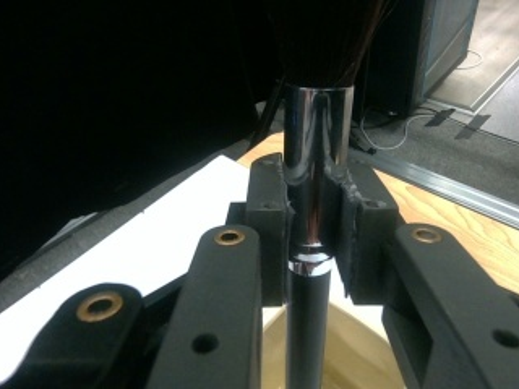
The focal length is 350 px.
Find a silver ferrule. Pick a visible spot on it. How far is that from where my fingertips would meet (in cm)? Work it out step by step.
Where the fingertips would meet: at (309, 214), depth ≈ 11.2 cm
Silver ferrule: at (317, 107), depth ≈ 8.7 cm
Forward = object depth − fingertip depth = 8.7 − 11.2 = -2.5 cm
Right of the fingertips ≈ 0.0 cm
Down from the fingertips ≈ -2.8 cm
Total distance = √(forward² + right² + down²) = √((-2.5)² + 0.0² + (-2.8)²) = 3.8 cm
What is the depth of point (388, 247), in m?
0.079
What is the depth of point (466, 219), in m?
0.363
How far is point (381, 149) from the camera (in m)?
1.465
